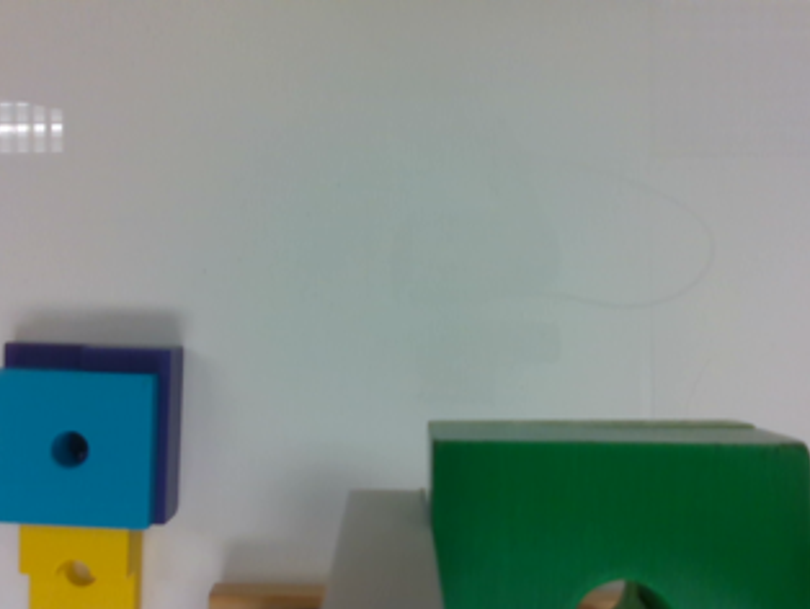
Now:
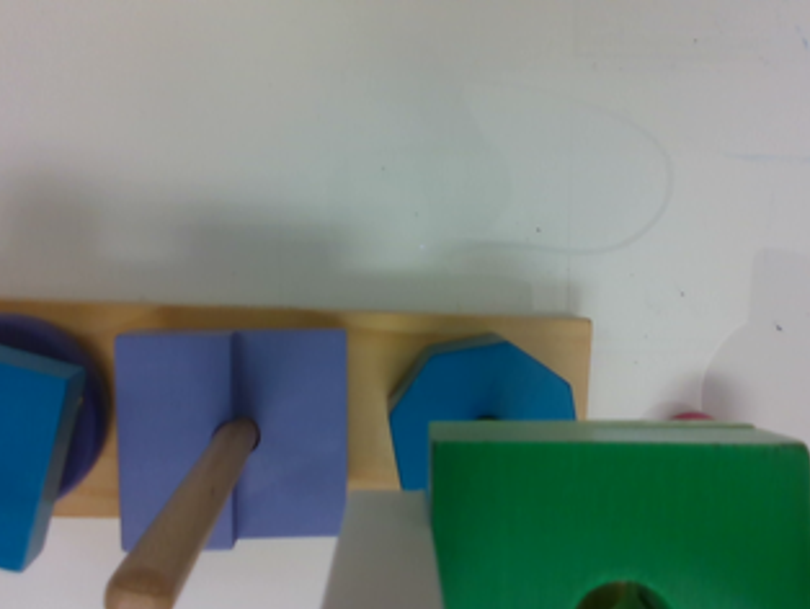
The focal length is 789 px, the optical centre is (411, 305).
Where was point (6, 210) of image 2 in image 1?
[297, 505]
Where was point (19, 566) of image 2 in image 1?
out of view
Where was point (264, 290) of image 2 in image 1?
hidden
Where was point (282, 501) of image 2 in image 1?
out of view
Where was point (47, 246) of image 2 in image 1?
[332, 535]
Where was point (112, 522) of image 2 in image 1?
out of view
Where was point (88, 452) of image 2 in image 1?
out of view
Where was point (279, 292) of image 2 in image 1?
hidden
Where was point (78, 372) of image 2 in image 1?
out of view
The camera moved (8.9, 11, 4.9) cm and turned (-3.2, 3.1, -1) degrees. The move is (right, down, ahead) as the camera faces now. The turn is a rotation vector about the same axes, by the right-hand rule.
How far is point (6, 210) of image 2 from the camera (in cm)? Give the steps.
Same point in image 1: (297, 505)
Lens distortion: small
With the camera's turn undone = (297, 505) rotated by (3.2, -3.1, 1) degrees = (252, 458)
Shift in y = 458 - 210 = 248 px
Pixels from centre = 458 - 305 = 153 px
Depth = (focal length × move down - pixels from centre × move ahead) / shift = (789 × 11 - 153 × 4.9) / 248 = (8679 - 749.7) / 248 = 7929.3 / 248 = 32.0 cm
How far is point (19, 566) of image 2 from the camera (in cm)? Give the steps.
Same point in image 1: out of view, so can't triangulate
Estimated depth ≈ 26.5 cm
